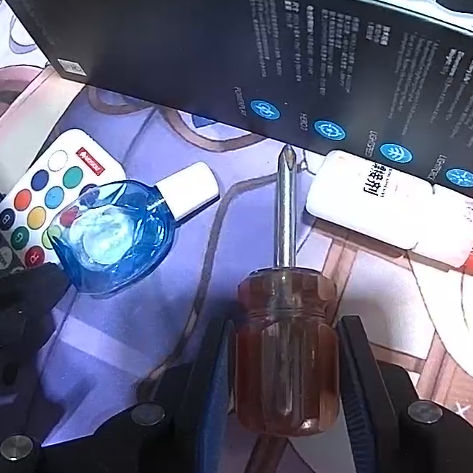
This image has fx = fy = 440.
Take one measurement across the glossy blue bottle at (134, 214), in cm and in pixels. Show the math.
True span ≈ 3.0 cm
Edges: (117, 182), (160, 263)
Span in pixels = √((160 - 117)² + (263 - 182)²) = 92 px
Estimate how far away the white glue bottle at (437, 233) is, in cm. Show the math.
True span ≈ 2.1 cm
Edges: (428, 259), (453, 191)
Span in pixels = √((453 - 428)² + (259 - 191)²) = 72 px
Depth = focal length · true span / span in pixels = 440 · 2.1 / 72 = 12.8 cm
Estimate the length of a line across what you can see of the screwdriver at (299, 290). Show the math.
True span ≈ 2.7 cm
Edges: (238, 291), (335, 290)
Span in pixels = √((335 - 238)² + (291 - 290)²) = 97 px
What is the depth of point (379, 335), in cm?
12.9
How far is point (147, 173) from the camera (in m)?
0.15
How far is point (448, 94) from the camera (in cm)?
9.4
